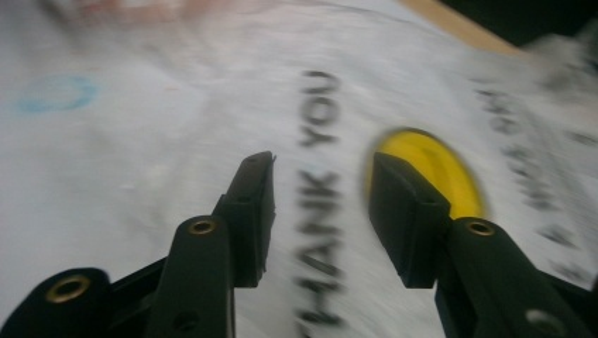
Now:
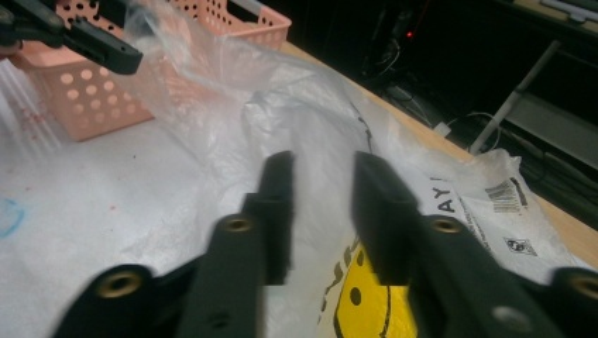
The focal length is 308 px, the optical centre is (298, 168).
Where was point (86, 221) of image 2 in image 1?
[167, 98]
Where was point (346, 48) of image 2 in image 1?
out of view
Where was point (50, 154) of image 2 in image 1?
[129, 36]
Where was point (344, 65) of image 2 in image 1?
out of view
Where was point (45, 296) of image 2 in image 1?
[138, 155]
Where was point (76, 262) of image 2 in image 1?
[162, 131]
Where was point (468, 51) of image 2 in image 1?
out of view
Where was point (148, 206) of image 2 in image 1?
[224, 89]
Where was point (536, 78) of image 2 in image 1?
out of view
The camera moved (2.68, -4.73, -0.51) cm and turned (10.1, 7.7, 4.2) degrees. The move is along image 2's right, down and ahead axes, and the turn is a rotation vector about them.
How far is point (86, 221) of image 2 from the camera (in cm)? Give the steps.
Same point in image 1: (167, 98)
Lens distortion: small
Without the rotation = (167, 98) rotated by (-10.1, -7.7, -4.2) degrees = (115, 162)
Parallax in y = 162 - 221 = -59 px
Pixels from centre = 162 - 168 = -6 px
Depth = (focal length × move down - pixels from centre × move ahead) / parallax = (308 × (-4.73) - (-6) × (-0.51)) / (-59) = (-1456.84 - 3.06) / (-59) = -1459.9 / (-59) = 24.7 cm
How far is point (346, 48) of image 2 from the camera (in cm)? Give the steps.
Same point in image 1: out of view, so can't triangulate
Depth ≈ 151.8 cm
